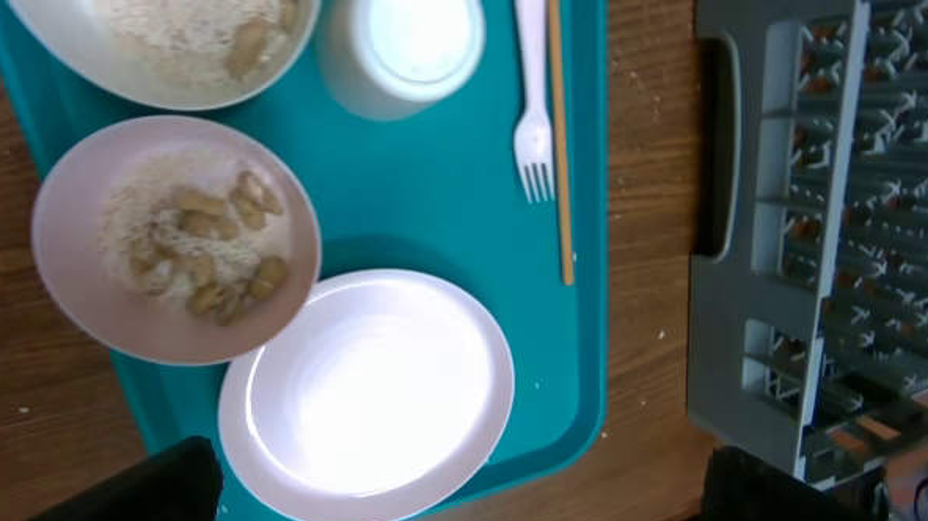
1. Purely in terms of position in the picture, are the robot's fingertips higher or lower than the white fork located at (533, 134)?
In the picture, the robot's fingertips appear lower than the white fork located at (533, 134).
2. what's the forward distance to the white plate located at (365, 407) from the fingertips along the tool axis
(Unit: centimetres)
20.0cm from the fingertips.
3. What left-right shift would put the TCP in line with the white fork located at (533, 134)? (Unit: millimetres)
43mm right or so.
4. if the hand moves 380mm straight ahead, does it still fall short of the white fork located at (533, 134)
nope
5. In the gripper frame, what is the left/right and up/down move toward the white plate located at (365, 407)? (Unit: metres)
Go 0.066m left and 0.152m down.
